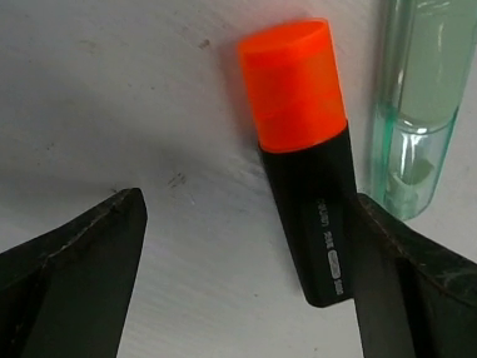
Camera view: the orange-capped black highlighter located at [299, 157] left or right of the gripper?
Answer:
right
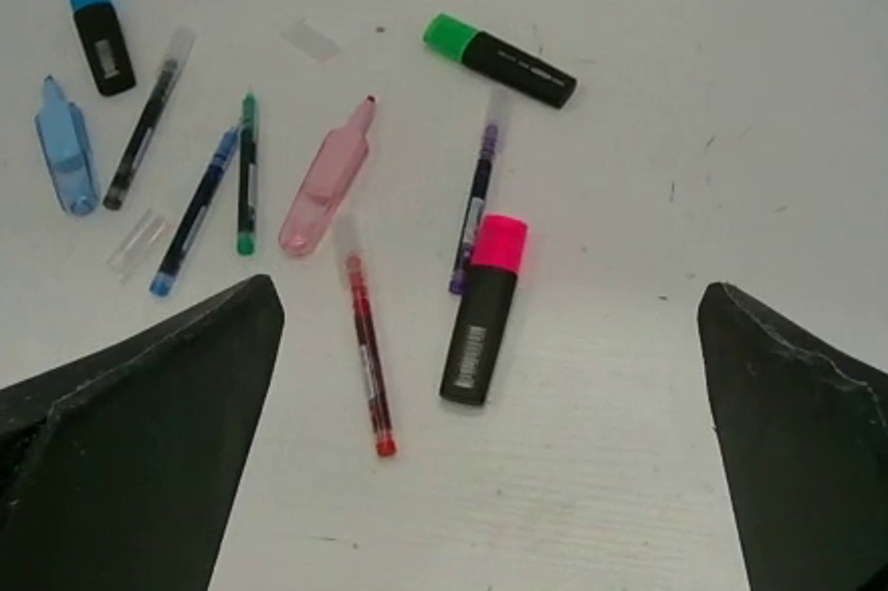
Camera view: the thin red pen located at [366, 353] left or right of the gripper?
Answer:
left
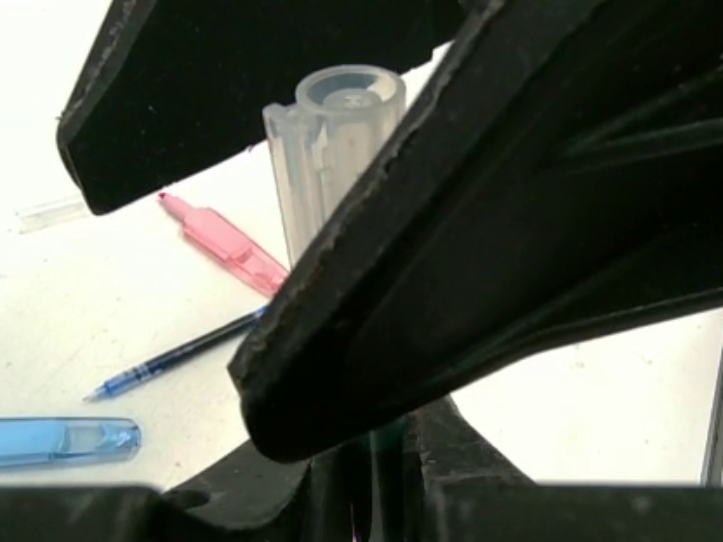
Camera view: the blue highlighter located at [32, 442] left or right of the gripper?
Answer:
left
